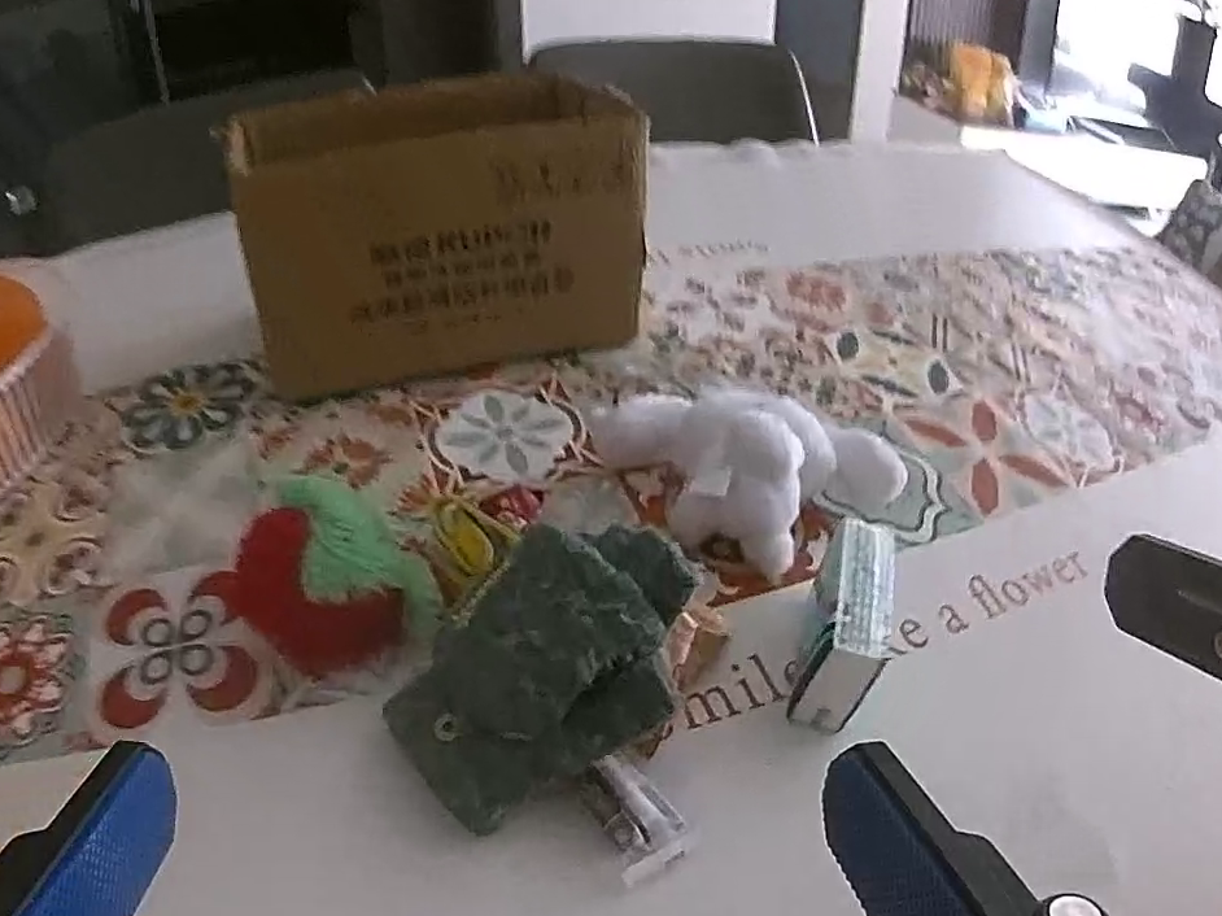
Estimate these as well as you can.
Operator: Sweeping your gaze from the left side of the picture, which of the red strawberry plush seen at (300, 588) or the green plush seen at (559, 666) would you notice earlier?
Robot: The red strawberry plush.
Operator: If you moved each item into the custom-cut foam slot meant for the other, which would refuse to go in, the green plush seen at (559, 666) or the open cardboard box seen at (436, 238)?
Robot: The open cardboard box.
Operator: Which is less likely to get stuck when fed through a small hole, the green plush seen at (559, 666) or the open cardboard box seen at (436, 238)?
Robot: The green plush.
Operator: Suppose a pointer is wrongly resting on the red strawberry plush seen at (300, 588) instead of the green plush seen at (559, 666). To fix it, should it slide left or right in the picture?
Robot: Right.
